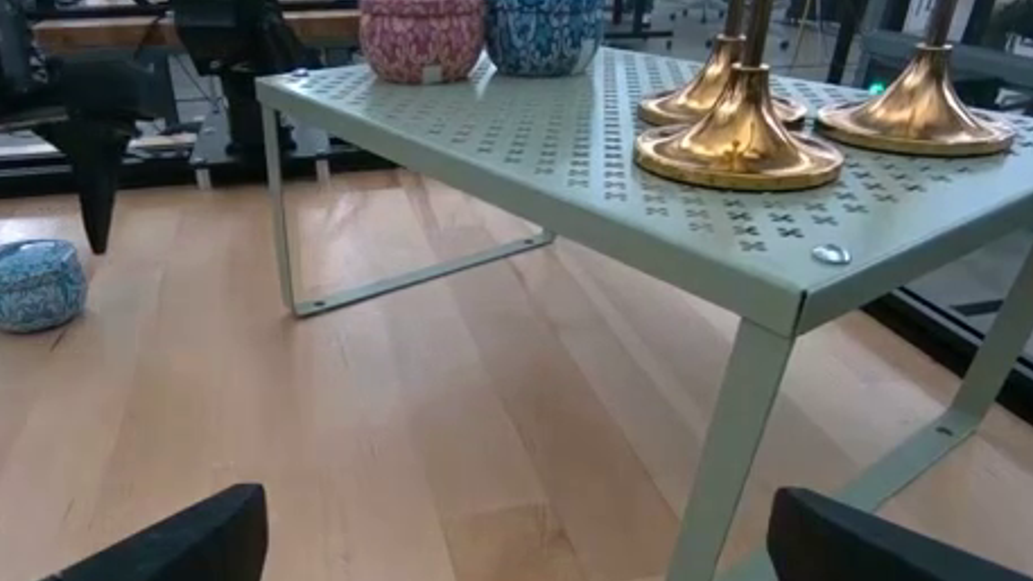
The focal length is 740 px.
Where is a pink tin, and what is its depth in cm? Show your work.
Position in the image: (419, 25)
Endpoints: (360, 37), (482, 37)
Apparent span = 482 - 360 = 122 px
Physical span ~ 6.0 cm
Distance from the camera = focal length * physical span / apparent span = 740 * 6.0 / 122 = 36.4 cm
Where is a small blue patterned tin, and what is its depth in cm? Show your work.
Position in the image: (25, 274)
Endpoints: (15, 244), (40, 328)
Apparent span = sqrt((40 - 15)**2 + (328 - 244)**2) = 88 px
Physical span ~ 5.4 cm
Distance from the camera = focal length * physical span / apparent span = 740 * 5.4 / 88 = 45.4 cm
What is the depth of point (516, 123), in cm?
30.1
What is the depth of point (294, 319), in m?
0.447
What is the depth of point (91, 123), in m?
0.406
